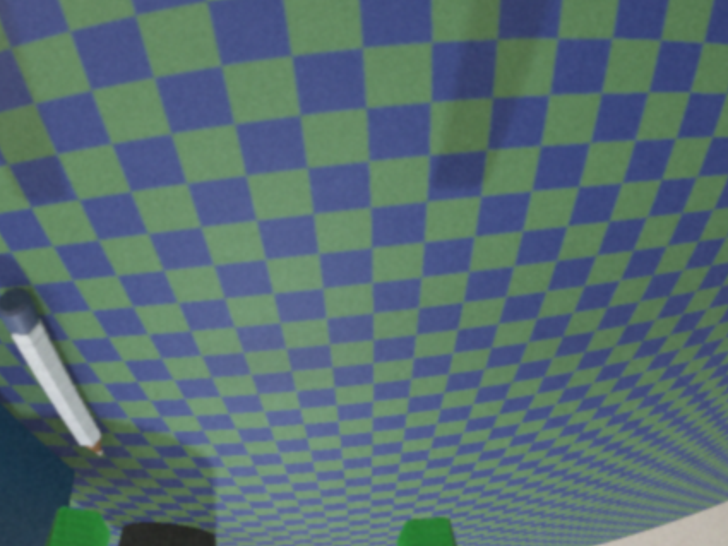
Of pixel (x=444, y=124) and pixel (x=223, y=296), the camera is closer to pixel (x=444, y=124).
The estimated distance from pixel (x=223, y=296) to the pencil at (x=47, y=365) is 0.057 m.
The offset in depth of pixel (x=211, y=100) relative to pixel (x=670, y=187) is -0.031 m.
